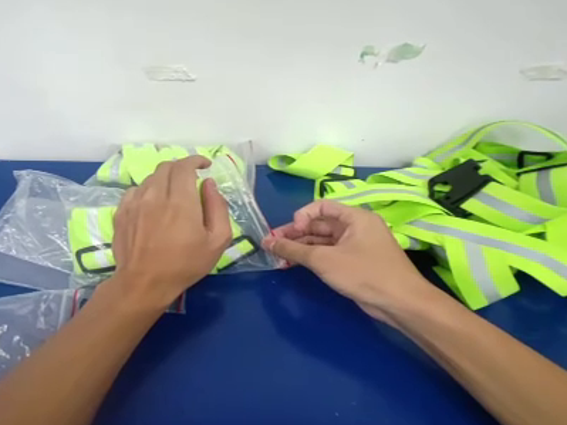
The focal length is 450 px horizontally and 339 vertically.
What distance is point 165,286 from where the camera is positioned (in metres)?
0.30

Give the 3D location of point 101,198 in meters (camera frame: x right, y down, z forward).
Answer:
(-0.151, -0.015, 0.346)

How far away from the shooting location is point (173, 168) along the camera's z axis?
31.3cm

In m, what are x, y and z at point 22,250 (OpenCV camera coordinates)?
(-0.225, 0.046, 0.350)

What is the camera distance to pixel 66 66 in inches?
15.65

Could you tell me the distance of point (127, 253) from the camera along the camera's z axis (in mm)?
305

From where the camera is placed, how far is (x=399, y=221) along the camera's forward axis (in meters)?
0.44

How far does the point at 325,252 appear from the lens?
1.059ft

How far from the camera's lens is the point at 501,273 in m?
0.37

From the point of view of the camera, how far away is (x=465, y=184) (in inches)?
17.79

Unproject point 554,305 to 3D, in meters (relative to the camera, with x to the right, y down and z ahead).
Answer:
(0.207, 0.096, 0.442)

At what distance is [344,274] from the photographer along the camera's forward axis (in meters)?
0.32
